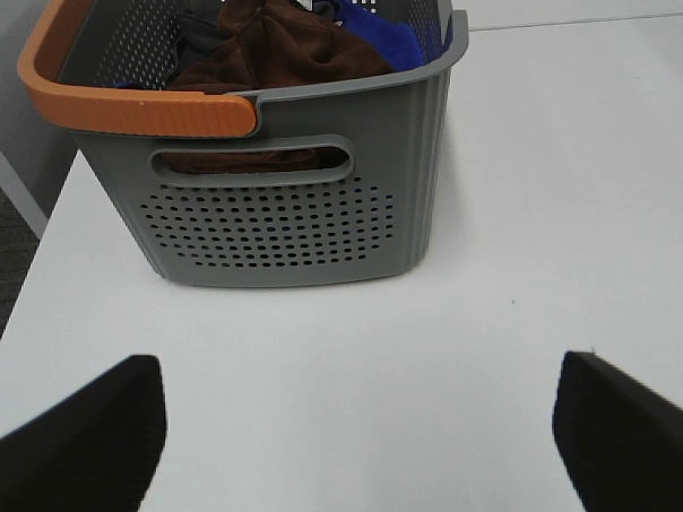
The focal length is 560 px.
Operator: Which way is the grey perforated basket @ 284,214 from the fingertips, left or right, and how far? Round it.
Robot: 5 centimetres left
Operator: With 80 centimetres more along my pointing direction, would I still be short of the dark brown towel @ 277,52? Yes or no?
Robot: no
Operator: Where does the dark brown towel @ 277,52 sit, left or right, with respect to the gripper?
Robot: left
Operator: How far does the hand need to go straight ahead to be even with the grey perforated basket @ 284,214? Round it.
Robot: 25 centimetres
